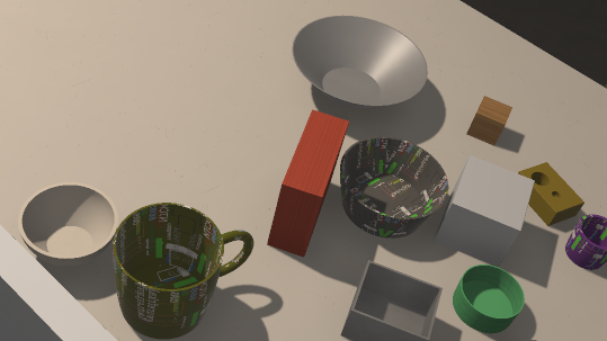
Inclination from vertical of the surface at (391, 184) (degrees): 90
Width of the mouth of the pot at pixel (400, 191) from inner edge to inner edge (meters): 0.115
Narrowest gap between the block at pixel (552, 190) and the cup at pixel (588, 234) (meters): 0.023
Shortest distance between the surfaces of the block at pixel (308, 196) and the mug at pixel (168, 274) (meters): 0.046
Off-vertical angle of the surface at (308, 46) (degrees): 44
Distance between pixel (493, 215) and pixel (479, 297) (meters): 0.087
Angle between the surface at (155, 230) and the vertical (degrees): 3
